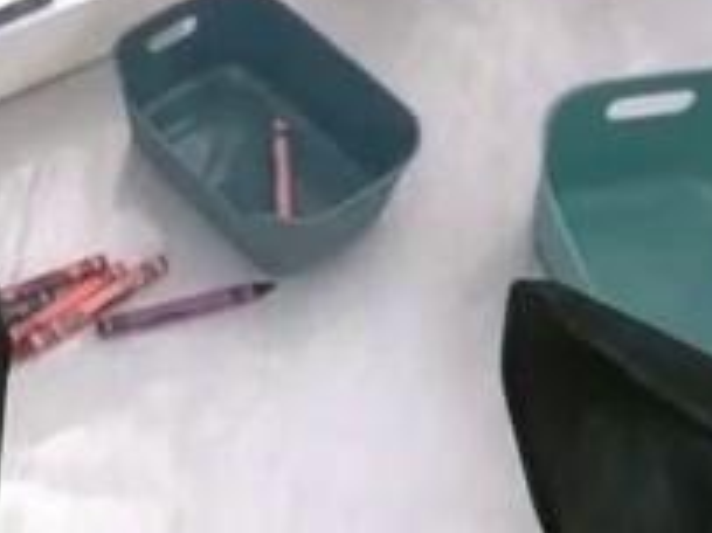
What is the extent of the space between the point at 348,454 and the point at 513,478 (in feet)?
0.24

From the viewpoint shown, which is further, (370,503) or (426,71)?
(426,71)

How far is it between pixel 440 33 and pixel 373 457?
0.967 ft

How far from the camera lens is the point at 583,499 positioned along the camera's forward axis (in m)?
0.10

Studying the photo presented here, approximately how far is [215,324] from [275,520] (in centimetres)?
10.3

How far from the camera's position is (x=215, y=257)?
1.933 feet

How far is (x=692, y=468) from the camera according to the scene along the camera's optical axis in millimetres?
82

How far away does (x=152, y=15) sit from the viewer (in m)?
0.60

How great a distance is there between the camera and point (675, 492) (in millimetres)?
84

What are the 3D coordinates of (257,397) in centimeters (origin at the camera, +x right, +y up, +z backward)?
(-4.9, -6.2, -54.9)

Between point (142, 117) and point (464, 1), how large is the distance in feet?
0.83

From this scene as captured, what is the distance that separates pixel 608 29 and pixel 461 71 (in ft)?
0.36

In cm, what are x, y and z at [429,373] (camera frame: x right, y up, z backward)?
(3.2, -5.1, -57.4)

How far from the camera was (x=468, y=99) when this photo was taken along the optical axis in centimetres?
68.8

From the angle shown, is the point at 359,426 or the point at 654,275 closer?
the point at 359,426

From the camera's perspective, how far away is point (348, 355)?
0.57m

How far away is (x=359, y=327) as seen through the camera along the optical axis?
582mm

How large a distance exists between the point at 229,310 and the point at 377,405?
8.5 centimetres

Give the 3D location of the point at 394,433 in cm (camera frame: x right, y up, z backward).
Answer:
(1.5, -7.6, -55.2)

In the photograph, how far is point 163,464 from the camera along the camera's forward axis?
1.707 feet

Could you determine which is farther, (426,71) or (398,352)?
(426,71)
